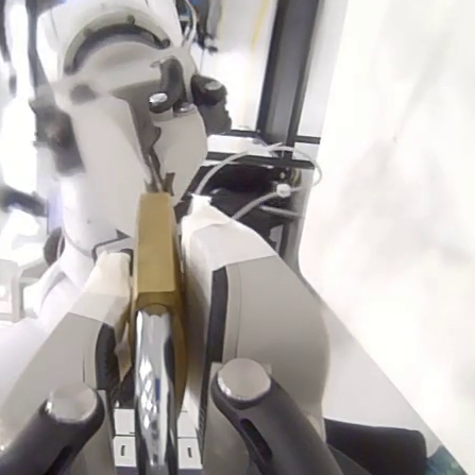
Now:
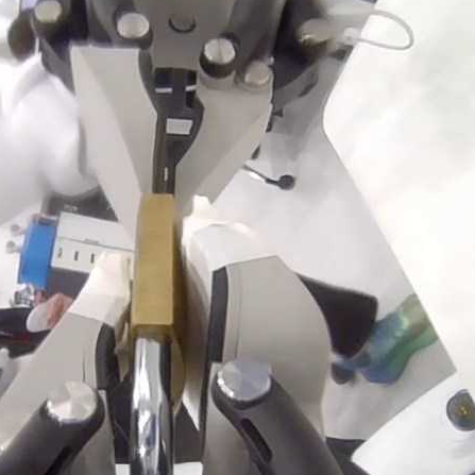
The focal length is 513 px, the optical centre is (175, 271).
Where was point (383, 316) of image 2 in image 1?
[431, 452]
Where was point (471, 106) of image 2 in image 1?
[393, 225]
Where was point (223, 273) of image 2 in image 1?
moved
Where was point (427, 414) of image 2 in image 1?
out of view
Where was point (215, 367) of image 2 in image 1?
on the gripper
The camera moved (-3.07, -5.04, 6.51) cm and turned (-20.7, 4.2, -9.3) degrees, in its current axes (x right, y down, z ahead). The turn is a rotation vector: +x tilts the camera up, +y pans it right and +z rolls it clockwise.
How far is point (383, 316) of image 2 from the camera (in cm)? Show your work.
In image 1: (431, 452)
Lens distortion: too large to triangulate
Estimated depth ≈ 124.3 cm
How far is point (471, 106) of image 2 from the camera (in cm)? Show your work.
In image 1: (393, 225)
Lens distortion: too large to triangulate
Estimated depth ≈ 33.7 cm
